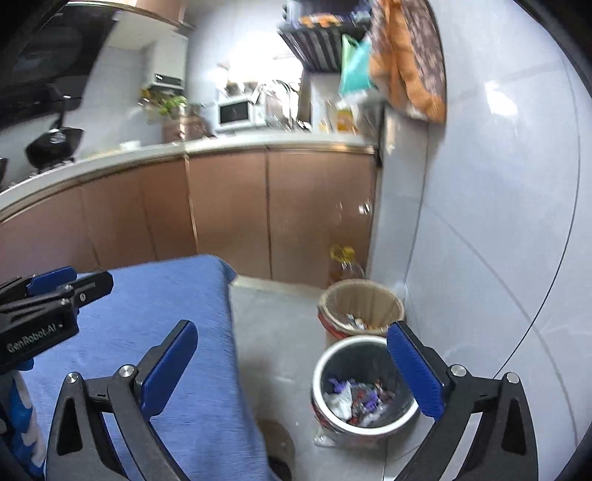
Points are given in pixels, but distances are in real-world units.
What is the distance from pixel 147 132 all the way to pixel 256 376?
163.6 centimetres

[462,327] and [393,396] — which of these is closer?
[462,327]

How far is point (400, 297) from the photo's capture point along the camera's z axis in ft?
2.454

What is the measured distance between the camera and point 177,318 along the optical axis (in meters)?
0.359

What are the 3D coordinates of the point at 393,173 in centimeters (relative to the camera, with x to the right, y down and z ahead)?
(31.4, -26.0, 62.9)

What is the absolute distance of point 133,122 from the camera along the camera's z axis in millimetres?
1030

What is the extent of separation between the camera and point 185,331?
96 millimetres

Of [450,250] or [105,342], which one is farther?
[450,250]

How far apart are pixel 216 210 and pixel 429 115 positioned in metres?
0.980

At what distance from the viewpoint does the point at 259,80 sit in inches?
49.85

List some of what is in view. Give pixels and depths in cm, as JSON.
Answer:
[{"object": "tan-lined bucket", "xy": [363, 296], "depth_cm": 81.6}, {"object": "oil bottle", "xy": [344, 263], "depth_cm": 89.6}, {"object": "white wall", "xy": [481, 221], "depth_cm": 28.1}, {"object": "floor drain", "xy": [278, 437], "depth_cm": 51.8}, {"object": "round metal bin", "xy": [322, 370], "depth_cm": 44.2}]

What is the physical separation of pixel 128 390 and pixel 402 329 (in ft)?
0.382

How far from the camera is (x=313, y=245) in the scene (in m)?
1.012

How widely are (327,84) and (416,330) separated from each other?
1401 mm

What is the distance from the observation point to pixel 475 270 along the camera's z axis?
0.966ft

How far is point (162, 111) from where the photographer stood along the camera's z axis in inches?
43.99

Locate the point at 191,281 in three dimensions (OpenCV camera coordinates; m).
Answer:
(-0.221, 0.054, 0.465)

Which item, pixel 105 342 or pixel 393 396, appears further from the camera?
pixel 393 396
